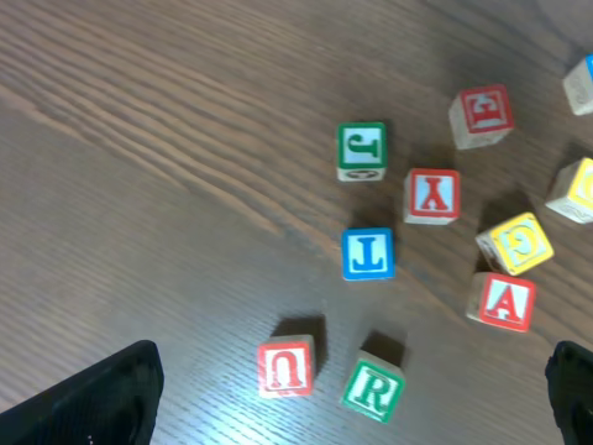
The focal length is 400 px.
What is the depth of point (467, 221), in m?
0.274
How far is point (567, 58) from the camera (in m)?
0.290
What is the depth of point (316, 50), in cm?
29.1
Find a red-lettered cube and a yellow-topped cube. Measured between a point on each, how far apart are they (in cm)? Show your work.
Red-lettered cube: at (431, 186), depth ≈ 24.6 cm
Yellow-topped cube: at (586, 195), depth ≈ 24.5 cm
Difference across the image ≈ 9.5 cm
Depth difference = 24.6 − 24.5 = 0.1 cm
Straight-line distance = √(difference across the image² + depth difference²) = √(9.5² + 0.1²) = 9.5 cm
